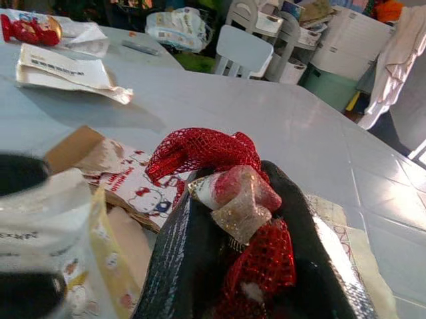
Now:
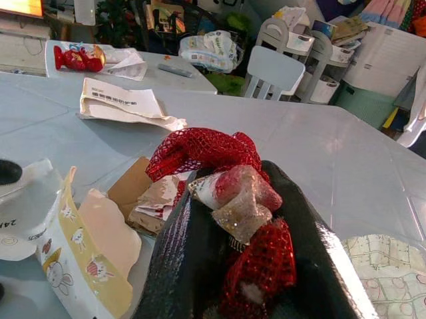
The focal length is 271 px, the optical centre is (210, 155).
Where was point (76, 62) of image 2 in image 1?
[28, 33]
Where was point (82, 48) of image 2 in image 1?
[35, 18]
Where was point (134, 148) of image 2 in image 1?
[76, 118]
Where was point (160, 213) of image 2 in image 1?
[97, 180]
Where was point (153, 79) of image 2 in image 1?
[116, 56]
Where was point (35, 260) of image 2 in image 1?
out of view
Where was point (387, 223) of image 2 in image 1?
[331, 191]
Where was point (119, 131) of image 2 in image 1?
[61, 100]
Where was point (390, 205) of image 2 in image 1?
[336, 175]
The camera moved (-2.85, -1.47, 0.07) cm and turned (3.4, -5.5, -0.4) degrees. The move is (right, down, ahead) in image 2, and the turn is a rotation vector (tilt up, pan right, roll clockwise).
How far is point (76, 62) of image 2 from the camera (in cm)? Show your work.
In image 1: (28, 33)
Lens distortion: small
Corrected for the turn = (28, 33) rotated by (-3.4, 5.5, 0.4) degrees = (68, 57)
Disparity in x = 68 - 76 = -8 px, too small to triangulate
Depth ≈ 103.2 cm
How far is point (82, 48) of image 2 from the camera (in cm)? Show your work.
In image 1: (35, 18)
Lens distortion: small
Corrected for the turn = (35, 18) rotated by (-3.4, 5.5, 0.4) degrees = (75, 43)
Disparity in x = 75 - 82 = -7 px, too small to triangulate
Depth ≈ 108.7 cm
